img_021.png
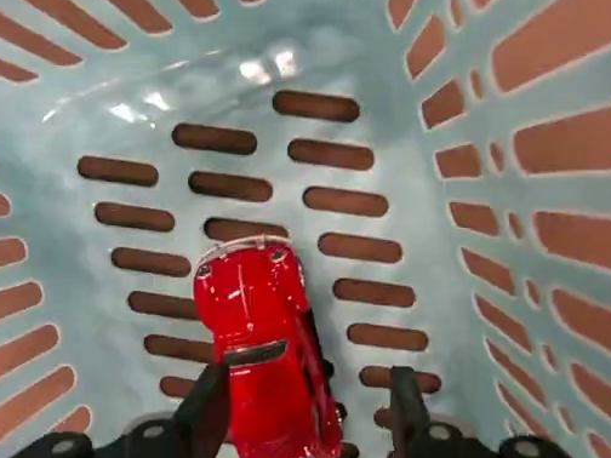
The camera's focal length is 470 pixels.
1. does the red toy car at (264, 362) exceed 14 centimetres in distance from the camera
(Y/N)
Y
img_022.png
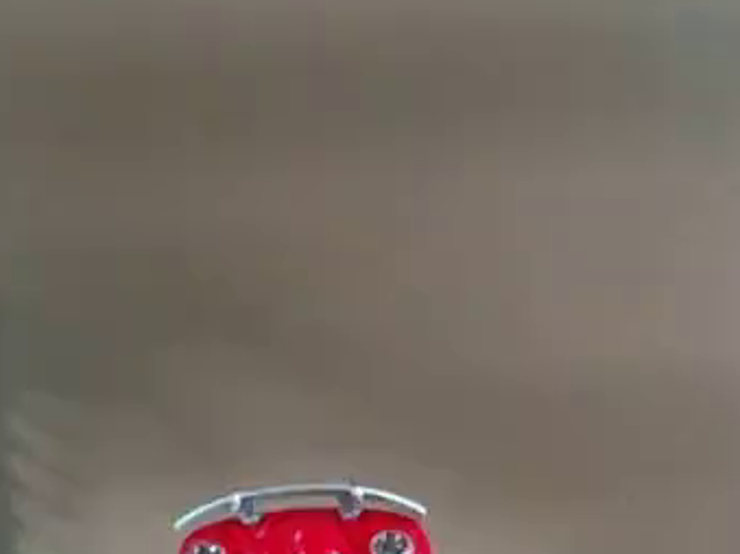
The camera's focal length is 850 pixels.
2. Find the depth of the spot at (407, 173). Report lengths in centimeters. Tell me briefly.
Maybe 35.0 centimetres.
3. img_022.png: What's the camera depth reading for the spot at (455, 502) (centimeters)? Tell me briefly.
It's 37.3 centimetres away.
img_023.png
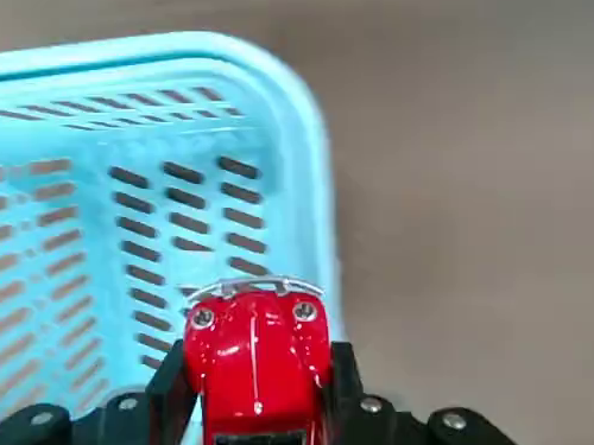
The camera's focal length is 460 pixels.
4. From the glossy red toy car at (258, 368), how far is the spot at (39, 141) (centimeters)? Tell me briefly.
That's roughly 27.3 centimetres.
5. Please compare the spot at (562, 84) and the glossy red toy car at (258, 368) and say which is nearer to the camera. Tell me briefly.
Going with the glossy red toy car at (258, 368).
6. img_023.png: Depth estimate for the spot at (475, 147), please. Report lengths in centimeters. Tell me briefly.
It's 37.4 centimetres away.
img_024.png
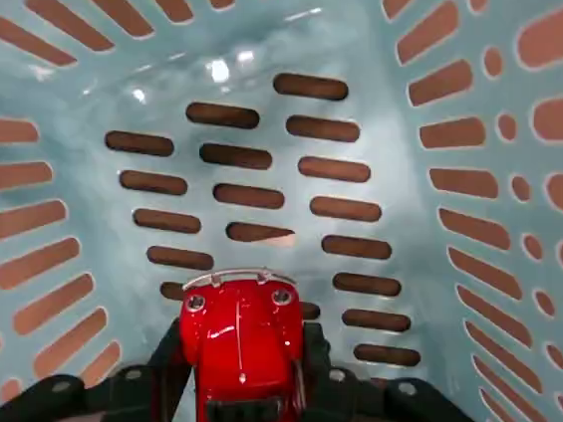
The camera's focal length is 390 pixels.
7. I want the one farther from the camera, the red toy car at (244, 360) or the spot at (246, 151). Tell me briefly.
It would be the spot at (246, 151).
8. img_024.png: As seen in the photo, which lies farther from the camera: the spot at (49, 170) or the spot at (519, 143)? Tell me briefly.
Farther: the spot at (49, 170)
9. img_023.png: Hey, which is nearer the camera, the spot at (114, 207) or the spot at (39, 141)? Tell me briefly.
The spot at (39, 141), by the look of it.
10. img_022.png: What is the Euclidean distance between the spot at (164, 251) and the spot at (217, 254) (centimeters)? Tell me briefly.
Looks like 2.2 centimetres.
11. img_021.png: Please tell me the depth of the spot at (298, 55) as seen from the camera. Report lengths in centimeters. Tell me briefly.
It's 20.2 centimetres away.
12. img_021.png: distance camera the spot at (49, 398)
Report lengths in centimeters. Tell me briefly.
19.3 centimetres, roughly.
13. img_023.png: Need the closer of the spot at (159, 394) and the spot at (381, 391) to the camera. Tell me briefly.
The spot at (159, 394).
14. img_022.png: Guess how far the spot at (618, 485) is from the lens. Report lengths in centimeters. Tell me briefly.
Approximately 37.3 centimetres.
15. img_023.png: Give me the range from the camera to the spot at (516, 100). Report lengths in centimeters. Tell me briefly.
36.6 centimetres.
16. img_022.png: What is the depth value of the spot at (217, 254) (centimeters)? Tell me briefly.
Its depth is about 35.4 centimetres.
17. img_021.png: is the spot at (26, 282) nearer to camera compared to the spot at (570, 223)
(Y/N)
N
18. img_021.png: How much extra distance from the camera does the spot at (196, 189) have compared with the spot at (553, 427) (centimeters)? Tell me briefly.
7.5 centimetres, approximately.
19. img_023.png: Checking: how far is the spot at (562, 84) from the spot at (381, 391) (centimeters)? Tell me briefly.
Straight line: 29.9 centimetres.
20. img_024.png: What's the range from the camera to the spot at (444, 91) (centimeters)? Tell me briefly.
I'd say 14.5 centimetres.
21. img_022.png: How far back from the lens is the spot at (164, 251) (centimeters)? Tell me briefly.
That's 35.3 centimetres.
